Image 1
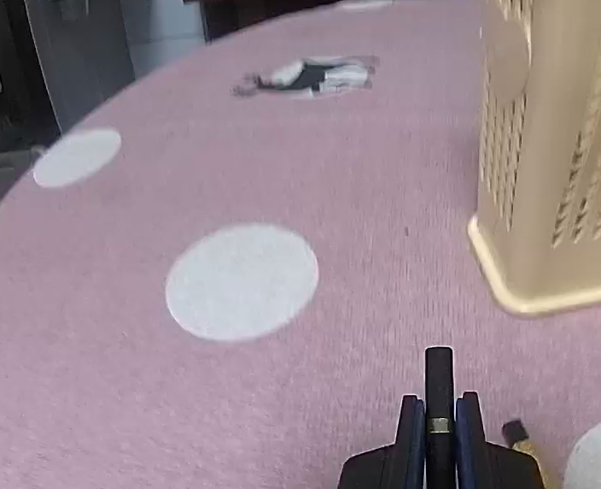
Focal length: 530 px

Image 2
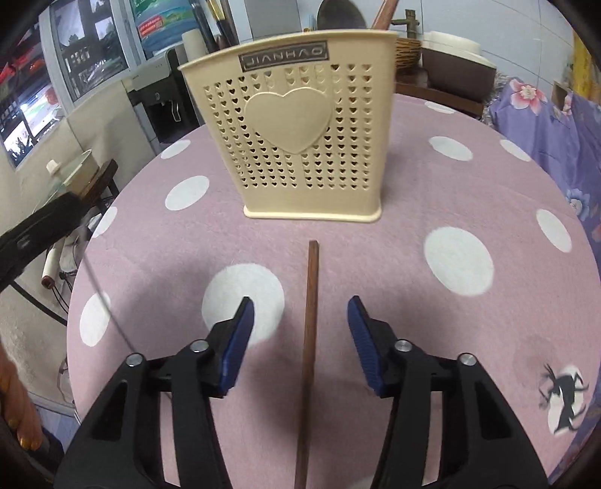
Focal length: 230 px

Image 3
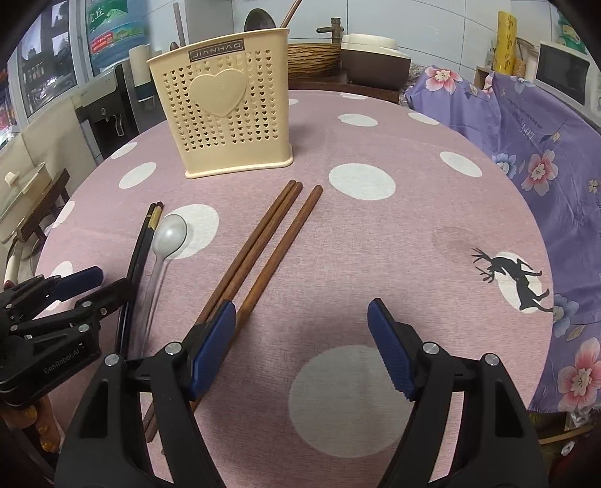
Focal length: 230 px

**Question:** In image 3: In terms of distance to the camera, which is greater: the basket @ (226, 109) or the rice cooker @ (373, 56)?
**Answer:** rice cooker

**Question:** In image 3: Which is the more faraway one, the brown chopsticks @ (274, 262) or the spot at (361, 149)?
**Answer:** spot at (361, 149)

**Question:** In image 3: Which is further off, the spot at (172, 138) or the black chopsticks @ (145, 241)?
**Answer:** spot at (172, 138)

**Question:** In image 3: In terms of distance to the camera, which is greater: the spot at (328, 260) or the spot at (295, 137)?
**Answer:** spot at (295, 137)

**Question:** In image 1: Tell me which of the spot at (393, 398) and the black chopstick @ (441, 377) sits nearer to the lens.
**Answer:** black chopstick @ (441, 377)

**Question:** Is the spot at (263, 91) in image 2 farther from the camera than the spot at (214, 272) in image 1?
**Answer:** No.

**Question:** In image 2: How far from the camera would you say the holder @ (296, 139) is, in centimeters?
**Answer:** 14.7

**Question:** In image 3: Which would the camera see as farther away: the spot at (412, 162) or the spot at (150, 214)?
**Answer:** spot at (412, 162)

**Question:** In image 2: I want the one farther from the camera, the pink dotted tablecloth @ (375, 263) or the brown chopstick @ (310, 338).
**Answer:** pink dotted tablecloth

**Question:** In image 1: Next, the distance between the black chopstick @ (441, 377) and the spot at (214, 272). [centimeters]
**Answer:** 14.4

